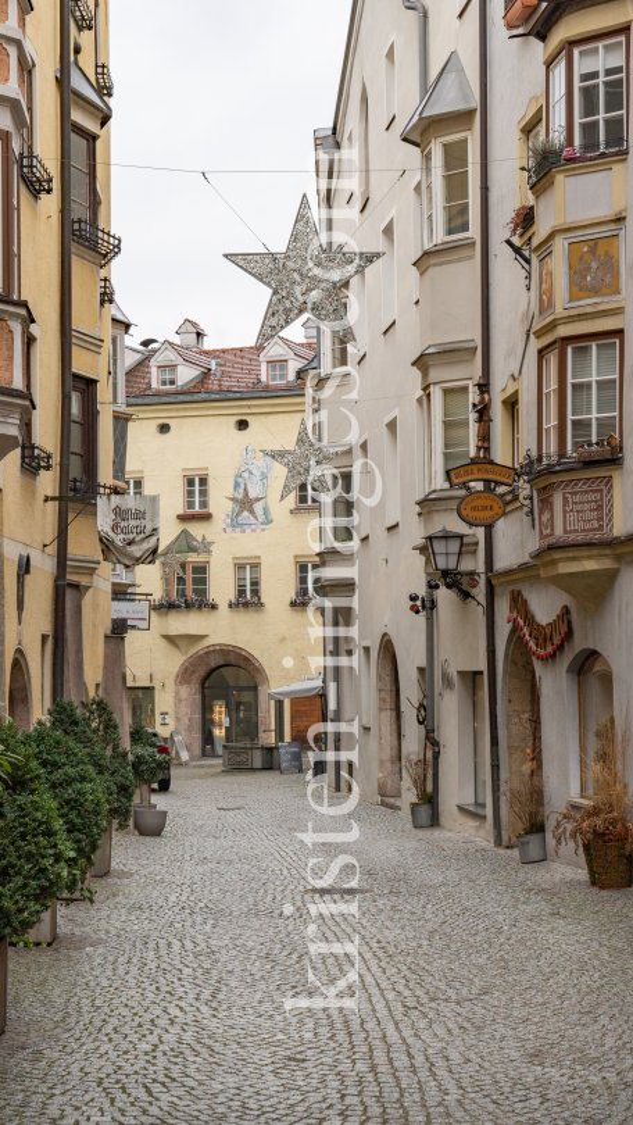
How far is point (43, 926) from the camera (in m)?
10.672
